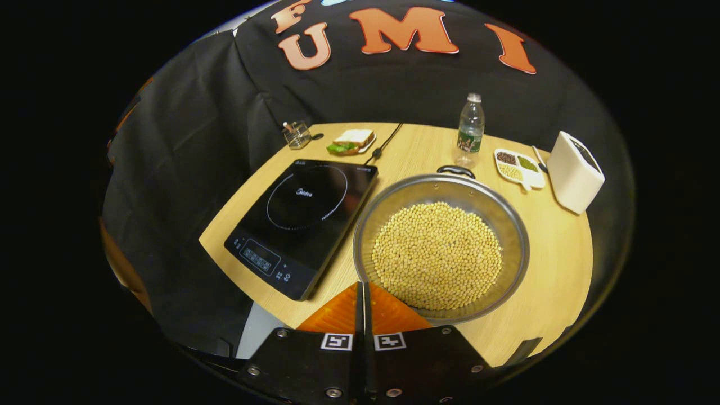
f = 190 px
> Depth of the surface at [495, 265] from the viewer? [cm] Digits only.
21.2
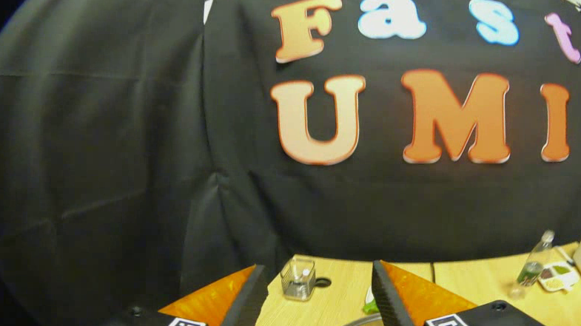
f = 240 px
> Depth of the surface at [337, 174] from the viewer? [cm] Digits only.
64.3
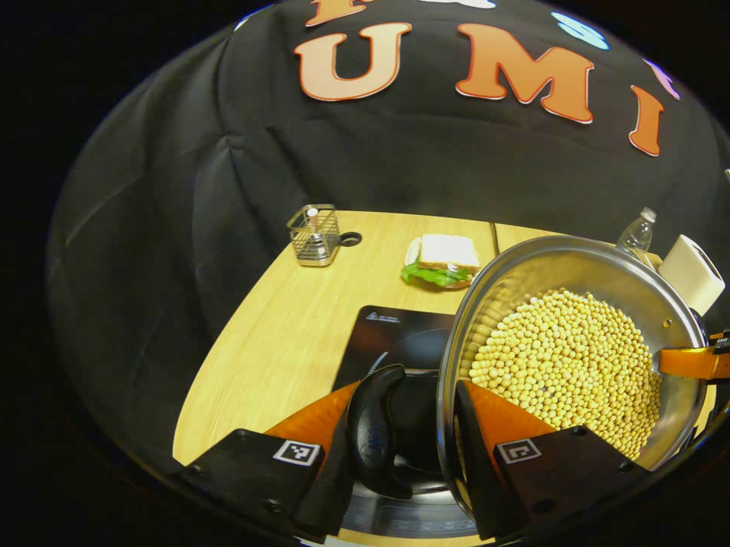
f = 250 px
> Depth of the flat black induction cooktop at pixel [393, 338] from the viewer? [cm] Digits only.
28.6
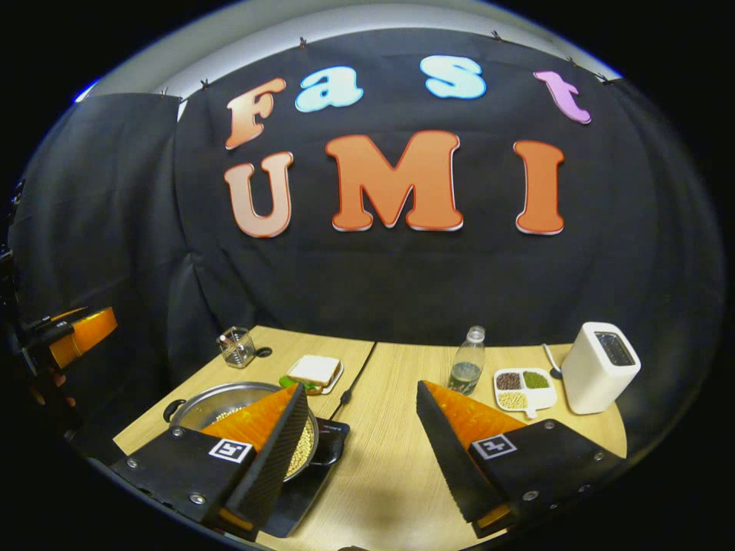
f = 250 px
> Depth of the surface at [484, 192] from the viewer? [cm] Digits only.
46.1
